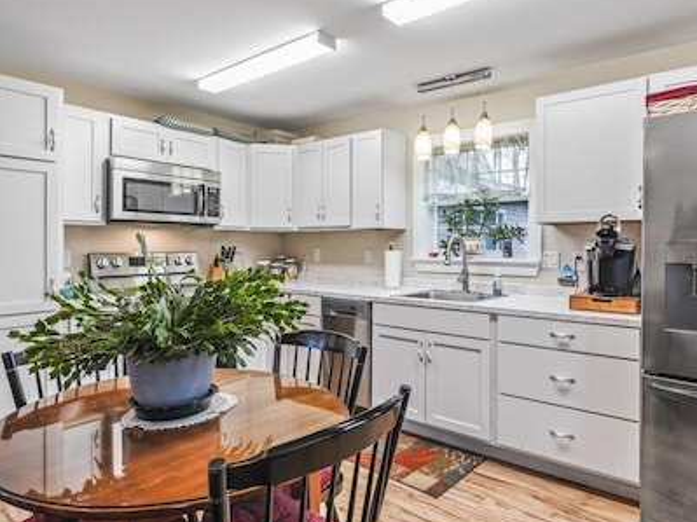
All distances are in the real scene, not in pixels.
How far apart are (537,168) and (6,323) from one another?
3172 mm

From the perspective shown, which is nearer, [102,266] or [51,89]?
[51,89]

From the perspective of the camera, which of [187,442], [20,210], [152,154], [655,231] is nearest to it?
[187,442]

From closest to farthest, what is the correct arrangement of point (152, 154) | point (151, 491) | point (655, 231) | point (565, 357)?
point (151, 491)
point (655, 231)
point (565, 357)
point (152, 154)

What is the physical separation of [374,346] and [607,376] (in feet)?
4.89

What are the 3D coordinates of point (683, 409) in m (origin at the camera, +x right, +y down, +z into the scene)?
(1.35, 0.60, 1.79)

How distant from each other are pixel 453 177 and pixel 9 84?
9.21 ft

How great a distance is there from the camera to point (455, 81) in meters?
3.28

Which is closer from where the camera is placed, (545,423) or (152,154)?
(545,423)

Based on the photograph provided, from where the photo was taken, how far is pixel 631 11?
2210 millimetres

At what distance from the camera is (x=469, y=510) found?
225 cm

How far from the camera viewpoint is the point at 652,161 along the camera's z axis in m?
1.87

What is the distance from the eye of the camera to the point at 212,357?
1494 mm

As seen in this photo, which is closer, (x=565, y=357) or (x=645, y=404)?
(x=645, y=404)

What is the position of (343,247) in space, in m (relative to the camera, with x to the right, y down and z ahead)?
(-0.02, -0.13, 4.46)

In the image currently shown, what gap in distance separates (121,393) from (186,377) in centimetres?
45

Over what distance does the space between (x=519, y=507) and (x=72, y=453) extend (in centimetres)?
189

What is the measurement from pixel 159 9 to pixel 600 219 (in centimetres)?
257

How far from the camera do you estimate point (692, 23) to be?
7.48 feet

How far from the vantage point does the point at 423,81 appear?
3.38m

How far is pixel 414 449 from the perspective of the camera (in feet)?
9.66

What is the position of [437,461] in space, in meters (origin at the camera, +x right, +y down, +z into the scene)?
(0.53, 1.15, 2.77)

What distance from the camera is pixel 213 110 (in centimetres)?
438
